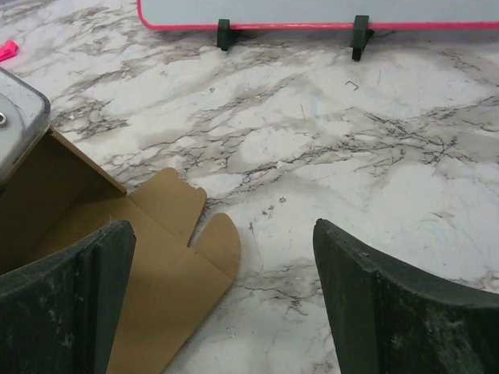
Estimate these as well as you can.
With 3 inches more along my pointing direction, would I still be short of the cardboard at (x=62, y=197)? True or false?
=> True
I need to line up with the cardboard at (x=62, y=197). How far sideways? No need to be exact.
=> 16 centimeters to the left
